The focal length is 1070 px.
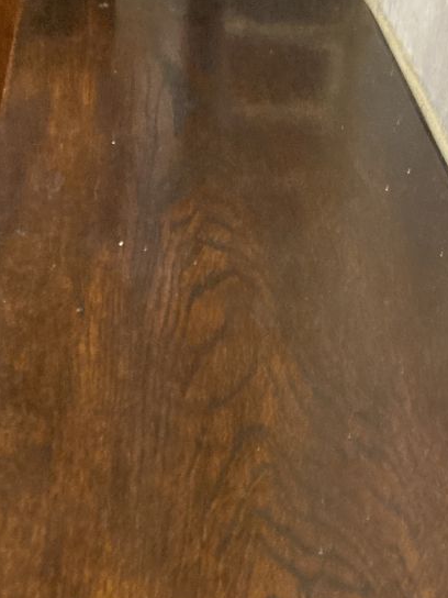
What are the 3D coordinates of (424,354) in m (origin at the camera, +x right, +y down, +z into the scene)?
(0.11, 0.03, 0.59)

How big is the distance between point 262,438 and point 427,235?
23 centimetres

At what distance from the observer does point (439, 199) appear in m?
0.74

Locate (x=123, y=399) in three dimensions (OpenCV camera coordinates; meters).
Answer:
(-0.05, 0.05, 0.53)

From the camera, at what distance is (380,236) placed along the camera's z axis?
2.26ft

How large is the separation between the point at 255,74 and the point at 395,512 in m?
0.49

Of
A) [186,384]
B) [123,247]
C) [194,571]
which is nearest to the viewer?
[194,571]

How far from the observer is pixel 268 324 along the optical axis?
1.99 feet

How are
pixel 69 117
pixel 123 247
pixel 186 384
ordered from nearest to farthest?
1. pixel 186 384
2. pixel 123 247
3. pixel 69 117

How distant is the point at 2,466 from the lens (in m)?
0.48

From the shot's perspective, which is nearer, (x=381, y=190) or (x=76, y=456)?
(x=76, y=456)

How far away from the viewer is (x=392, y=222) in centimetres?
71

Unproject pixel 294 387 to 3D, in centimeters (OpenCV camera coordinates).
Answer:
(4, 5, 56)

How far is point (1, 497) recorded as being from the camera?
1.53 feet

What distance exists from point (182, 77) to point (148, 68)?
30 millimetres

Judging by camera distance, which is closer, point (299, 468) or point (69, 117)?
point (299, 468)

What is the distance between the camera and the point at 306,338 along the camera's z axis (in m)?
0.60

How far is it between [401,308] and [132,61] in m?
0.37

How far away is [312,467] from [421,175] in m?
0.32

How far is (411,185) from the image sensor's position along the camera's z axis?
0.75 metres

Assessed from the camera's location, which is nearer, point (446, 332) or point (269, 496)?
point (269, 496)

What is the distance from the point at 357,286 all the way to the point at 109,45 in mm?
376

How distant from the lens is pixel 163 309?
23.9 inches
